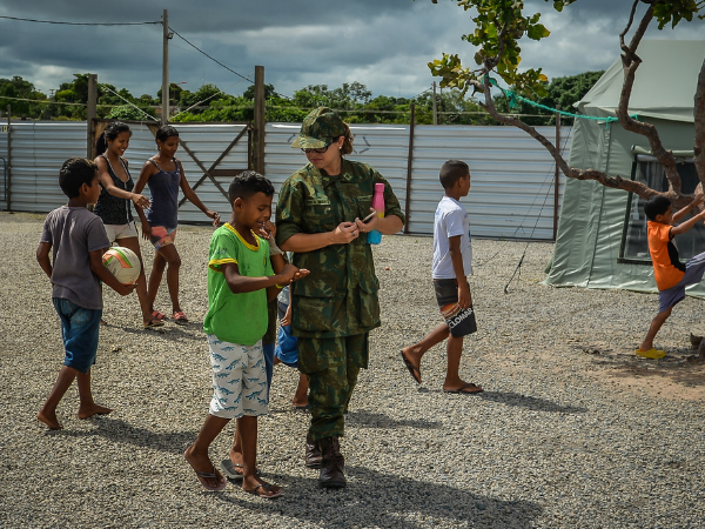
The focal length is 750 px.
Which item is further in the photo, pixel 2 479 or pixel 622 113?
pixel 622 113

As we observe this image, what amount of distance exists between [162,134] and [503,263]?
23.1 feet

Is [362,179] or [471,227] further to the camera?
[471,227]

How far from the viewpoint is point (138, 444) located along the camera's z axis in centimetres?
415

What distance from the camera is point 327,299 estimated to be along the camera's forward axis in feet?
11.7

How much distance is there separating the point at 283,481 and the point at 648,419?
2.52m

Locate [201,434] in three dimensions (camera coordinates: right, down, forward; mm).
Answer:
(-725, 815, 3595)

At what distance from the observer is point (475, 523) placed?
333cm

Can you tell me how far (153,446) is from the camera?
4.14 m

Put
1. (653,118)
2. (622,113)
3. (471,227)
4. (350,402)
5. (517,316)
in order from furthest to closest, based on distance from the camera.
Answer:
1. (471,227)
2. (653,118)
3. (517,316)
4. (622,113)
5. (350,402)

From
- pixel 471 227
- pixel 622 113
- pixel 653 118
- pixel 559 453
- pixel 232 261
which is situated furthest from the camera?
pixel 471 227

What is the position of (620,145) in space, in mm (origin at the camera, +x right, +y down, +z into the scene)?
(3543, -1574, 9971)

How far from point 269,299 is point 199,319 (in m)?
4.05

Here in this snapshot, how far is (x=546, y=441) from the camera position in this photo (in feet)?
14.4

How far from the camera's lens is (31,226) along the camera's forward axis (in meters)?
16.1

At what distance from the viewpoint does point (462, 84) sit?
697 centimetres

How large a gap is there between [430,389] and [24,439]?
2698 mm

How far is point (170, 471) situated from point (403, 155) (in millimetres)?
13624

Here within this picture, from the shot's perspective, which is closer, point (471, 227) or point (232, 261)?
point (232, 261)

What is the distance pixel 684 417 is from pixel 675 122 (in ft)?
19.2

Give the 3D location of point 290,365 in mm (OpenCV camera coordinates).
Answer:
(-392, 638, 4768)

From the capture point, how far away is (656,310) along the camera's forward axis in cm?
870

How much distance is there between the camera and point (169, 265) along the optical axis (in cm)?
706
